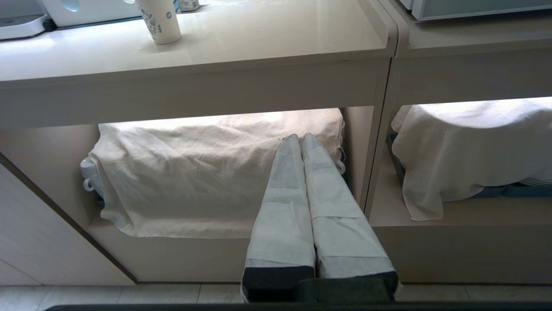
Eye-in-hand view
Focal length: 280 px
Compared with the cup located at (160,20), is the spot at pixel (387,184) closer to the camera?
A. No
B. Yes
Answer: A. No
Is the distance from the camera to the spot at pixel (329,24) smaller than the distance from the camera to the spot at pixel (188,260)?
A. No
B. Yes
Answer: B. Yes
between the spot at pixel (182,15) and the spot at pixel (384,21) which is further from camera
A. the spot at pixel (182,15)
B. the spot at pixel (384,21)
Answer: A. the spot at pixel (182,15)
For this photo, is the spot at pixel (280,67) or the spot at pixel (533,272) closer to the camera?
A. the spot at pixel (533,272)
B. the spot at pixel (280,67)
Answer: B. the spot at pixel (280,67)
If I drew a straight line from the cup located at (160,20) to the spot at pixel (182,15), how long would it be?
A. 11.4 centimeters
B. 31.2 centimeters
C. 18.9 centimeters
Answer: C. 18.9 centimeters
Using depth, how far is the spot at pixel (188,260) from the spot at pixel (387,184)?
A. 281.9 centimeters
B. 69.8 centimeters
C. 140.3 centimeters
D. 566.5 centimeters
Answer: B. 69.8 centimeters
